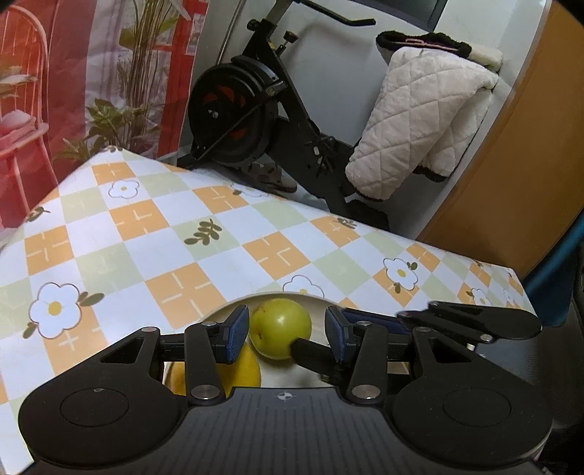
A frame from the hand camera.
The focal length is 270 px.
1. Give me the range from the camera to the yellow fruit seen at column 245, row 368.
Approximately 144 mm.
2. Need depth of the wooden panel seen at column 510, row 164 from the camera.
Approximately 419 mm.
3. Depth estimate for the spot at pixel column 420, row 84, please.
Approximately 548 mm.
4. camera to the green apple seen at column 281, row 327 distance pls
Approximately 183 mm.
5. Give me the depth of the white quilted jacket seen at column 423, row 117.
Approximately 562 mm.
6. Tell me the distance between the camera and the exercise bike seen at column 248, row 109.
Approximately 952 mm.
